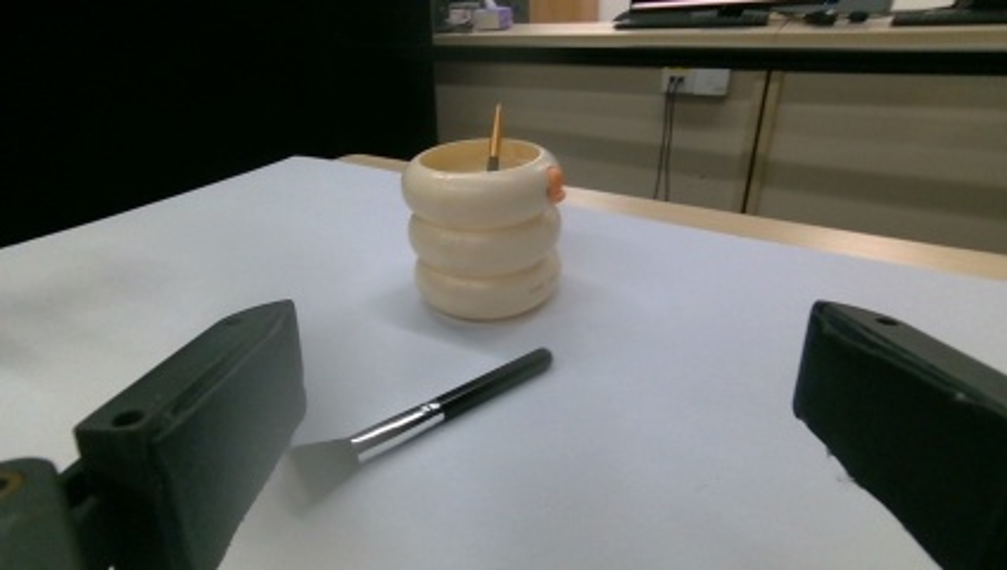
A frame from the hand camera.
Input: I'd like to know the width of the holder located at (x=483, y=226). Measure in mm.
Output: approx. 95 millimetres
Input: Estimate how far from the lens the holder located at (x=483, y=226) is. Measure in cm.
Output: approx. 30.2 centimetres
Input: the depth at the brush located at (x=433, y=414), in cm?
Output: approx. 25.3 centimetres
